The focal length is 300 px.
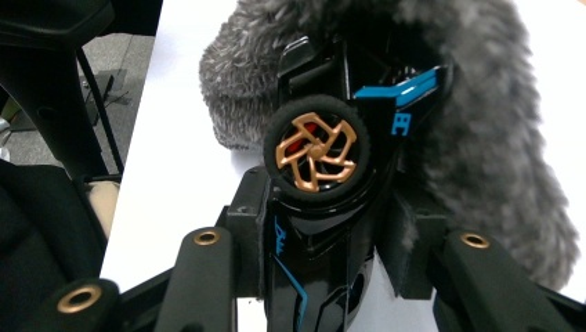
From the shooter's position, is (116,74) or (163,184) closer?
(163,184)

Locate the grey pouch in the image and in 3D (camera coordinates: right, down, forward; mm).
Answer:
[484,139], at (54, -8, 83)

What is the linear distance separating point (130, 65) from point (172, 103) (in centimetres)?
129.8

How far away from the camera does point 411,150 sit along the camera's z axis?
0.083 m

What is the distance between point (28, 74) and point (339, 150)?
15.64 inches

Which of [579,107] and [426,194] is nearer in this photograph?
[426,194]

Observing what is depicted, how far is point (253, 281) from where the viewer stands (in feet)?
0.250

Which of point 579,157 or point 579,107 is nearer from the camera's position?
point 579,157

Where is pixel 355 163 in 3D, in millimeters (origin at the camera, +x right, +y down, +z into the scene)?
(15, 0, 71)

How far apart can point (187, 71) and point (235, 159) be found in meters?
0.115

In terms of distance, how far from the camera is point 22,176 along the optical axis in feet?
0.929

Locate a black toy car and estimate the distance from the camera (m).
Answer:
(318, 148), 0.071 m

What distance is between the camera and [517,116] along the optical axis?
0.079m

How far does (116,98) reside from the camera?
3.936 ft

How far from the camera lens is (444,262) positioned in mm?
67

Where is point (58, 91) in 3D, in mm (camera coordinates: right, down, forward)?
(-277, -87, 353)

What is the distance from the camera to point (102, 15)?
295 millimetres

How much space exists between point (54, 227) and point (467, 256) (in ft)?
1.024

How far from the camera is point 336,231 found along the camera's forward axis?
78 millimetres
